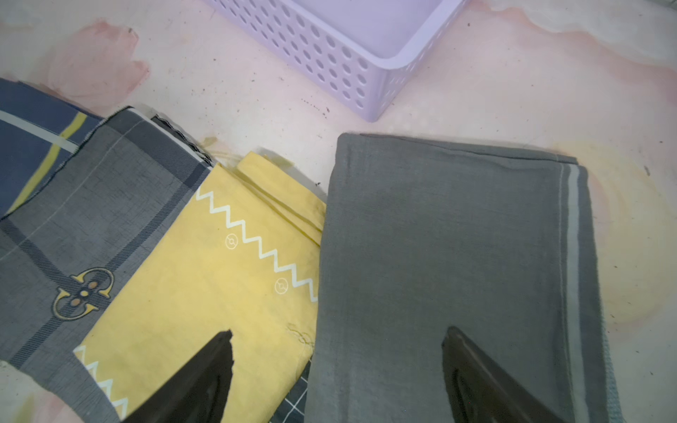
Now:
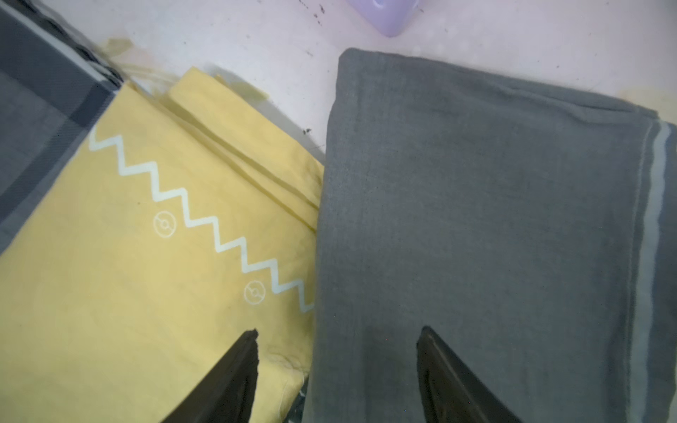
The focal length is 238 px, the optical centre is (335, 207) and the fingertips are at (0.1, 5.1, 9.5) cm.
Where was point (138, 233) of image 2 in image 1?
[216, 247]
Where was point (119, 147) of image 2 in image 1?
[211, 198]
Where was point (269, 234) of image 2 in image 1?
[291, 248]
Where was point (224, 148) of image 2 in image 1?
[267, 196]
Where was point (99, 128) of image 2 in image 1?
[201, 188]
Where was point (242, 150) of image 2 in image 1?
[277, 197]
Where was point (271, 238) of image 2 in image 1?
[292, 250]
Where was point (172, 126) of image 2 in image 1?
[239, 185]
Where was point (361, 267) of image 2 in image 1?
[347, 266]
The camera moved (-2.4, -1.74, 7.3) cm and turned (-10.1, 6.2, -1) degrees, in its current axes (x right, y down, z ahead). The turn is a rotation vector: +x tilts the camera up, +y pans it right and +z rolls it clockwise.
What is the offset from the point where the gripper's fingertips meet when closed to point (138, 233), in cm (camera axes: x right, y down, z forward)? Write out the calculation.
Match in image 1: (216, 247)
Lens distortion: small
Corrected for the turn = (216, 247) rotated by (10.1, -6.2, 1) degrees = (183, 203)
Shift in x = 183 - 138 = 45 px
Pixels from centre = 183 - 335 = -152 px
Depth = (focal length · move right - pixels from centre · move ahead) / shift = (238 · (-2.4) - (-152) · 7.3) / 45 = (-571.2 - (-1109.6)) / 45 = 538.4 / 45 = 12.0 cm
Right of the camera = (x - centre x) · depth / focal length = (138 - 335) · 12.0 / 238 = -9.9 cm
Down from the camera = (y - centre y) · depth / focal length = (233 - 207) · 12.0 / 238 = 1.3 cm
Offset = (right, down, depth) - fingertips = (-9.9, 1.3, 12.0) - (0.1, 5.1, 9.5) = (-10.0, -3.8, 2.5) cm
Between the fingers? no
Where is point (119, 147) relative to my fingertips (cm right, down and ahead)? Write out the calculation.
Match in image 1: (211, 198)
Lens distortion: small
Corrected for the turn = (211, 198) rotated by (10.1, -6.2, 1) degrees = (173, 151)
Shift in x = 173 - 119 = 54 px
Pixels from centre = 173 - 335 = -162 px
Depth = (focal length · move right - pixels from centre · move ahead) / shift = (238 · (-2.4) - (-162) · 7.3) / 54 = (-571.2 - (-1182.6)) / 54 = 611.4 / 54 = 11.3 cm
Right of the camera ≈ -10.3 cm
Down from the camera ≈ -2.7 cm
Offset = (right, down, depth) - fingertips = (-10.3, -2.7, 11.3) - (0.1, 5.1, 9.5) = (-10.4, -7.8, 1.8) cm
Between the fingers? no
